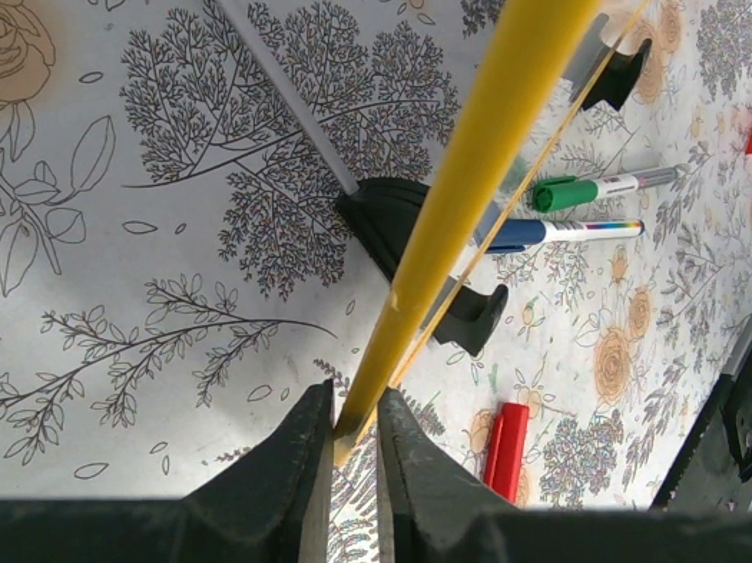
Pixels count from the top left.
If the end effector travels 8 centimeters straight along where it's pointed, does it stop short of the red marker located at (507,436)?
No.
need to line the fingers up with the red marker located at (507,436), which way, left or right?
Right.
